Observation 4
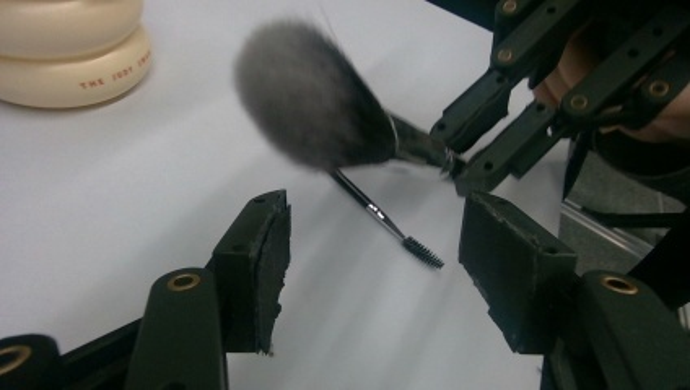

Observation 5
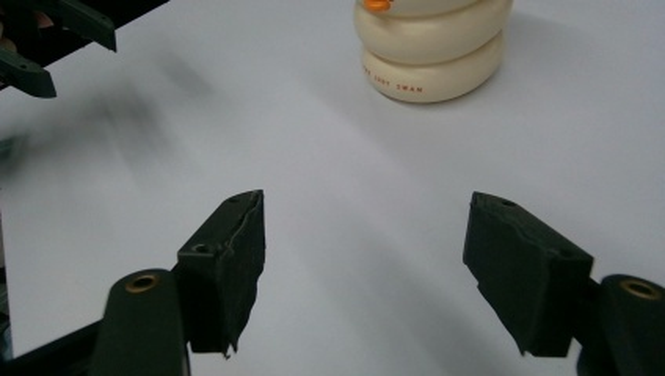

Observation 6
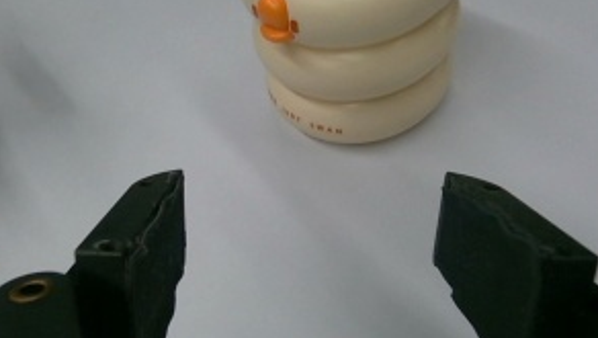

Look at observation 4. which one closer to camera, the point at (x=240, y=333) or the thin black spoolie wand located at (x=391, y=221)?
the point at (x=240, y=333)
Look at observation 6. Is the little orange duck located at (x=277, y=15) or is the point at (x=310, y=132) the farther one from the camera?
the point at (x=310, y=132)
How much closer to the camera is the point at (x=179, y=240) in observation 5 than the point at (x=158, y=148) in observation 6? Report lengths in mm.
39 mm
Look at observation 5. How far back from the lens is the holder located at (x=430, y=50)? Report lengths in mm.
205 mm
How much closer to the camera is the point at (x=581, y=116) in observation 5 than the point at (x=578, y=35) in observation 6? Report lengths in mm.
58 mm
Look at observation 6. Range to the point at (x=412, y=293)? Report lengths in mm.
196 mm
